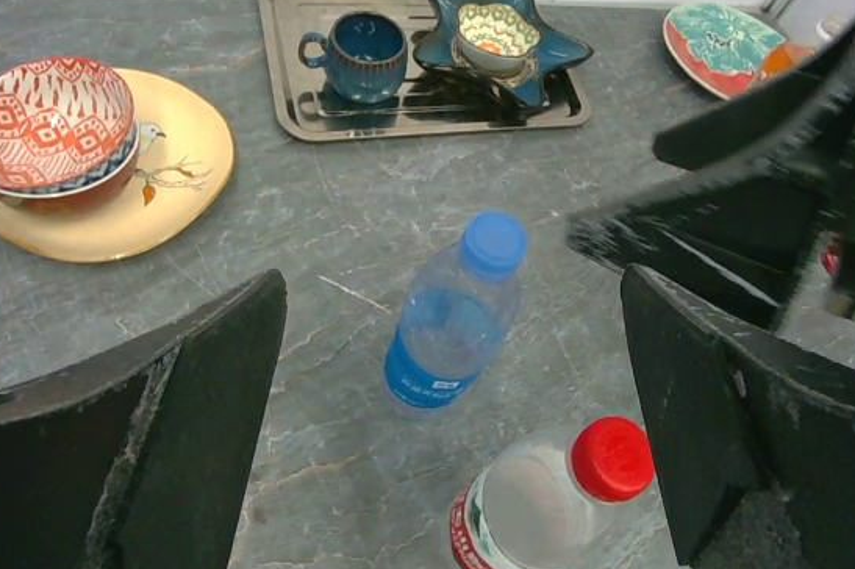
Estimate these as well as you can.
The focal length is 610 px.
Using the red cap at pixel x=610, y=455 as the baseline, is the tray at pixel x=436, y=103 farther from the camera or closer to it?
farther
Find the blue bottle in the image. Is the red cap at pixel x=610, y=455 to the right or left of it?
right
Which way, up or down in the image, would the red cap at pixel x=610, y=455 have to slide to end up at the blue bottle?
up
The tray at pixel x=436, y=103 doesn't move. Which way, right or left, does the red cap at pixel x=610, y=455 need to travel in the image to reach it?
left
